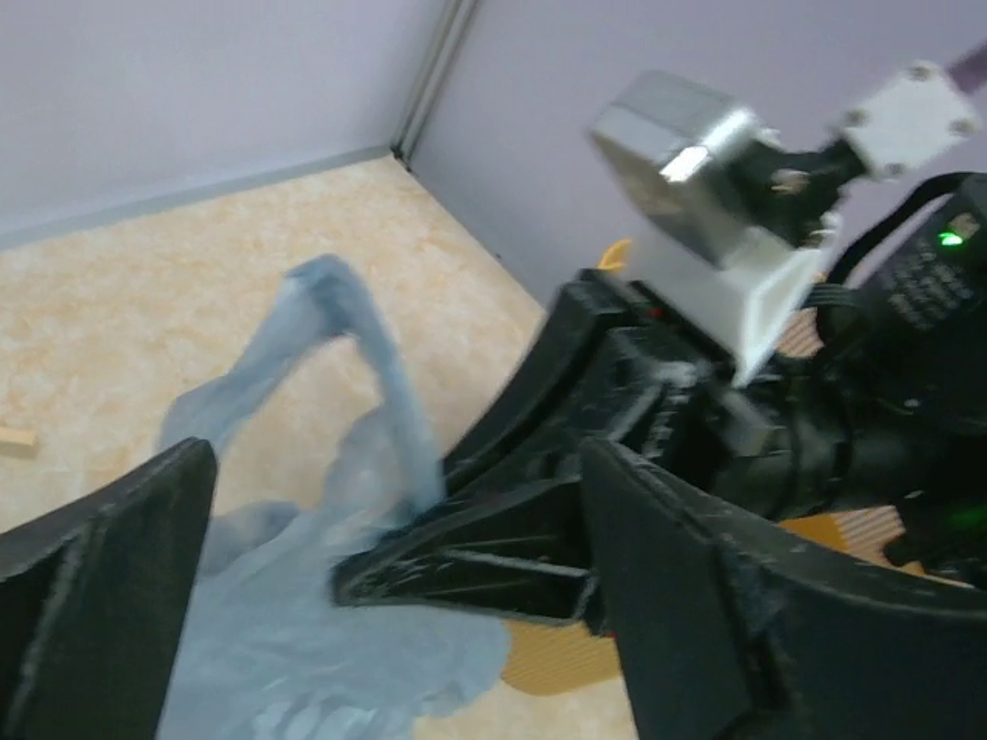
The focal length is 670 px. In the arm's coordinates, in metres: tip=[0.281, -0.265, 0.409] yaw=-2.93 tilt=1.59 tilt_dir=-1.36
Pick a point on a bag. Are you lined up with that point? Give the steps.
Bag: pixel (320, 618)
Where the gripper would land if lowered straight down: (307, 604)
Error right in the picture ≈ 0.006 m
Error up in the picture ≈ 0.000 m
Picture right, in the arm's axes = (cos(yaw), sin(yaw)) = (cos(-2.93), sin(-2.93)) = (-0.978, -0.210)
Picture up, in the arm's axes = (-sin(yaw), cos(yaw)) = (0.210, -0.978)
Move = error right × picture right + error up × picture up = 0.006 × (-0.978, -0.210) + 0.000 × (0.210, -0.978) = (-0.006, -0.001) m
Target = tip + move = (0.281, -0.265) + (-0.006, -0.001) = (0.275, -0.266) m
Distance to move = √((-0.006)² + (-0.001)²) = 0.006 m
Lined up (within 0.02 m)? 0.006 < 0.02, so yes
